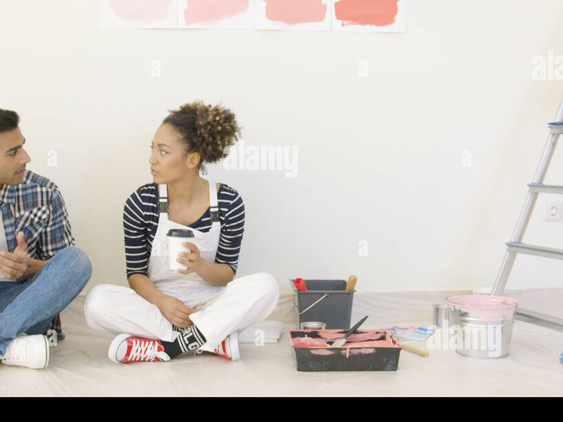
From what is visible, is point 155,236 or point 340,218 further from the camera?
point 340,218

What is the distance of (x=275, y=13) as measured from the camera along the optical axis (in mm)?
2933

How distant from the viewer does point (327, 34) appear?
9.79 feet

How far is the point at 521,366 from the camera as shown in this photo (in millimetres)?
2321

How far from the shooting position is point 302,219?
302 cm

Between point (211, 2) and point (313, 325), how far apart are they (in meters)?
1.44

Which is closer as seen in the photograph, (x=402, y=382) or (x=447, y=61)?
(x=402, y=382)

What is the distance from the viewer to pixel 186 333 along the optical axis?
231cm

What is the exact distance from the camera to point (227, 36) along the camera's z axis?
9.54ft

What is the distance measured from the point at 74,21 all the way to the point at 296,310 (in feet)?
5.10

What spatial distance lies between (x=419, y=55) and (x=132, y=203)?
4.86 feet

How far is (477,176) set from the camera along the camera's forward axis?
3.13 meters

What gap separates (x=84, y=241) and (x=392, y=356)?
4.63 feet

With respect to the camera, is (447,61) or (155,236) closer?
(155,236)

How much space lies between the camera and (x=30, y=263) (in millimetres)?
2272

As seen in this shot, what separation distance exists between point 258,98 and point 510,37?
1.21m

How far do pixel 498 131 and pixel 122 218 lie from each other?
1752 mm

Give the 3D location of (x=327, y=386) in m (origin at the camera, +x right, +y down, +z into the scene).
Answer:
(0.14, 0.53, 2.05)

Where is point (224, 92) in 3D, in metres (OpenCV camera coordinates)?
(-0.25, -0.52, 2.92)

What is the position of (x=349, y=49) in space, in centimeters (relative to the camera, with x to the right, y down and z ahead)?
(30, -72, 300)
